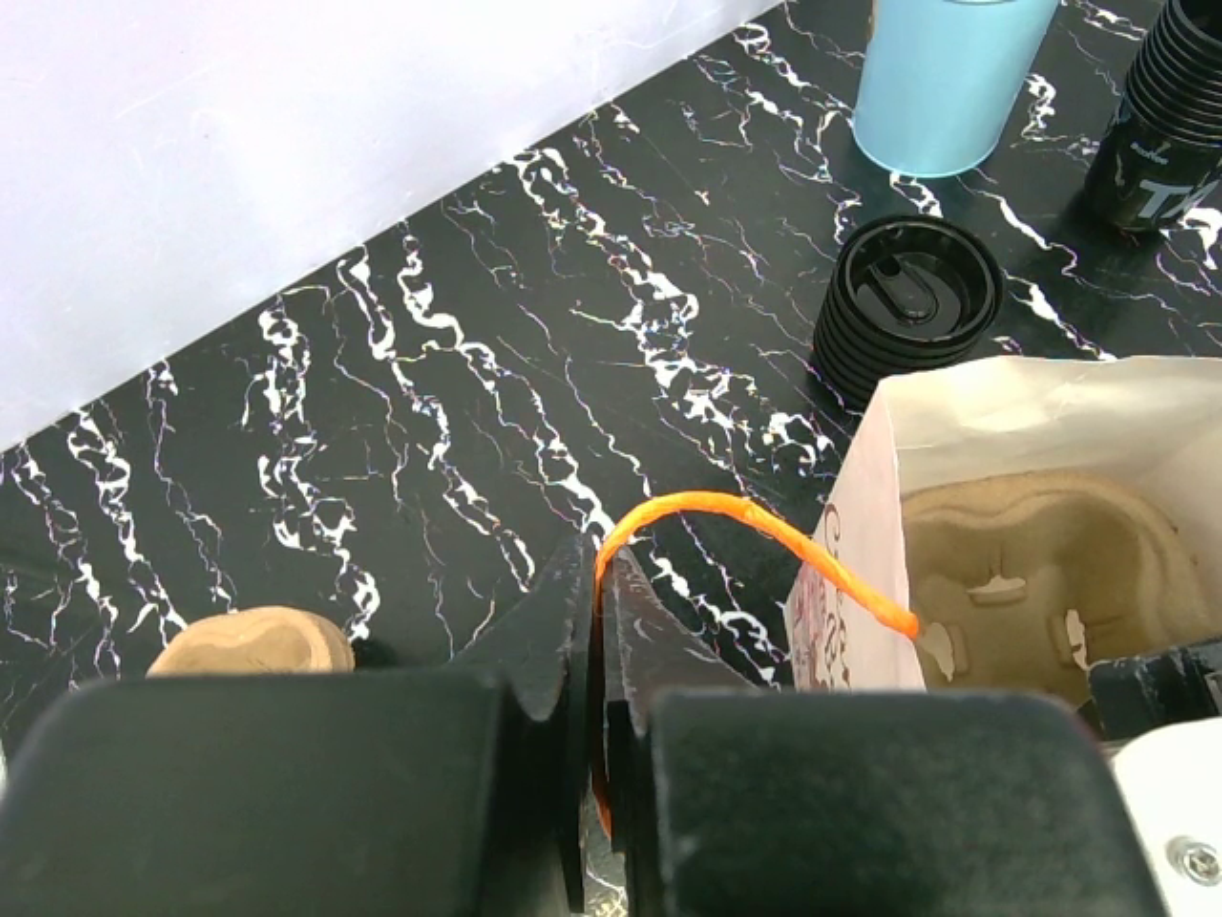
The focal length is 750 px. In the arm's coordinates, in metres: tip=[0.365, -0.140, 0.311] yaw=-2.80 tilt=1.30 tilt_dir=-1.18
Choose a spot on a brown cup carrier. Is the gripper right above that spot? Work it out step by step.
Brown cup carrier: pixel (273, 639)
Where the gripper would land: (683, 720)
Error right in the image ≈ -0.219 m
Error up in the image ≈ 0.035 m
Image right, in the arm's axes = (cos(yaw), sin(yaw)) = (cos(-2.80), sin(-2.80)) = (-0.942, -0.335)
Image up, in the arm's axes = (-sin(yaw), cos(yaw)) = (0.335, -0.942)
Move = error right × image right + error up × image up = -0.219 × (-0.942, -0.335) + 0.035 × (0.335, -0.942) = (0.218, 0.040) m
New position = tip + move = (0.365, -0.140) + (0.218, 0.040) = (0.583, -0.100) m
Length of the move = √(0.218² + 0.040²) = 0.222 m
Lined up (within 0.02 m)? 0.222 ≥ 0.02, so no
